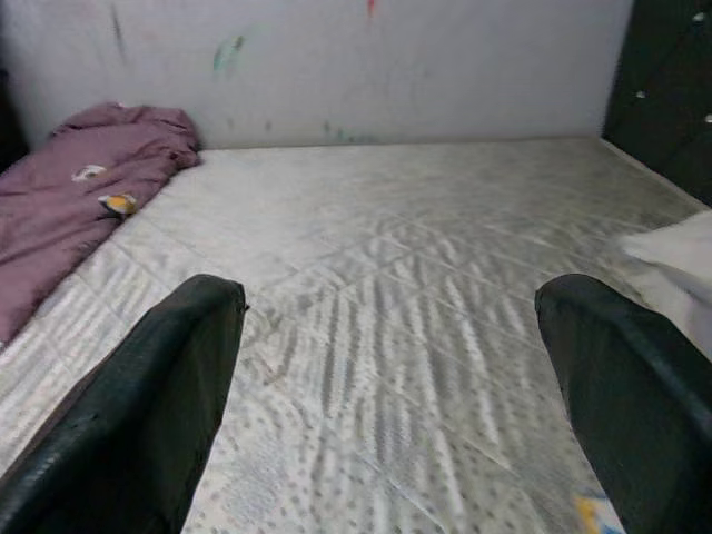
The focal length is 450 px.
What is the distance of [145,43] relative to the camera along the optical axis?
1.285 meters

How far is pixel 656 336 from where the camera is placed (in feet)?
0.235

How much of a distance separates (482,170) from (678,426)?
116.8 cm

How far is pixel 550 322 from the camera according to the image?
0.329 feet

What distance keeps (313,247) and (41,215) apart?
59.8 cm

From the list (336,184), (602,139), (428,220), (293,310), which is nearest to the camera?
(293,310)

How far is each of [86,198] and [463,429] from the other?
96.7cm

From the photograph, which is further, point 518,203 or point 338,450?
point 518,203

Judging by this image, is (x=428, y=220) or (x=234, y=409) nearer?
(x=234, y=409)

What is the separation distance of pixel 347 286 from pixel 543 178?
63.8 cm

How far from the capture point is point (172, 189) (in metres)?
1.148

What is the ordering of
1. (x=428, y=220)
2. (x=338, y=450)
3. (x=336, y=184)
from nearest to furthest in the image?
(x=338, y=450) → (x=428, y=220) → (x=336, y=184)

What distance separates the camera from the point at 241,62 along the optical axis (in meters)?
1.305

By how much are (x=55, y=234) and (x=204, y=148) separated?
24.27 inches

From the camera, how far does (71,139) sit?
127.4 centimetres

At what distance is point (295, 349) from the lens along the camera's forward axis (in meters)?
0.628

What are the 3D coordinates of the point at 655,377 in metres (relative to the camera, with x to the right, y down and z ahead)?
(0.044, 0.017, 0.067)

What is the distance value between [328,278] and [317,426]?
0.301 m

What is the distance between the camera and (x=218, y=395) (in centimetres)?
8.8

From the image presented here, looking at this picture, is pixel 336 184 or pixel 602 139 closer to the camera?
pixel 336 184

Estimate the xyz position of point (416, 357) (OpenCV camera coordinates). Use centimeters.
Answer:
(8.0, 12.6, 60.5)

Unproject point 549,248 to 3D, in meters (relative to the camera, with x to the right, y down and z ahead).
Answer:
(0.351, -0.026, 0.829)

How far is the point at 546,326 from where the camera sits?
103 millimetres
